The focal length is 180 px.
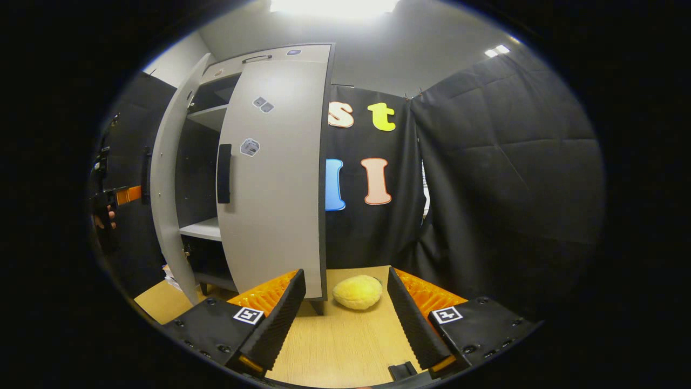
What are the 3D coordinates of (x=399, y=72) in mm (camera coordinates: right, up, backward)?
(300, 797, -677)

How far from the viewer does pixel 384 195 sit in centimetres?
57.2

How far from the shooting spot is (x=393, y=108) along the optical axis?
0.607 meters

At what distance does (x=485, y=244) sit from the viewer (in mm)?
338

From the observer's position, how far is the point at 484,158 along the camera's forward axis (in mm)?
328

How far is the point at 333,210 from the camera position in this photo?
0.539 m

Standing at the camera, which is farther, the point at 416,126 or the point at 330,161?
the point at 416,126

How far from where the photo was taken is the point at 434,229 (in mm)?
546

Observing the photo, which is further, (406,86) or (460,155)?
(406,86)

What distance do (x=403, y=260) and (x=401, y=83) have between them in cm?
96.8

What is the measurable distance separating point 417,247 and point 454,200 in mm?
248

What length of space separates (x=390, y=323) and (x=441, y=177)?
1.658 feet

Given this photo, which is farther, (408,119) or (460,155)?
(408,119)

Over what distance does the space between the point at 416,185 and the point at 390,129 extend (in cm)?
25.8

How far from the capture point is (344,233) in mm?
555

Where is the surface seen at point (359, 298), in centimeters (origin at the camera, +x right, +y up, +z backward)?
(3.1, -25.6, -32.8)

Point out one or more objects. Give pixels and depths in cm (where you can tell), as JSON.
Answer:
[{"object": "wooden table", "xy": [335, 351]}, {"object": "yellow plush", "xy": [357, 292], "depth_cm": 33.1}]

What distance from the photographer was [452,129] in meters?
0.424
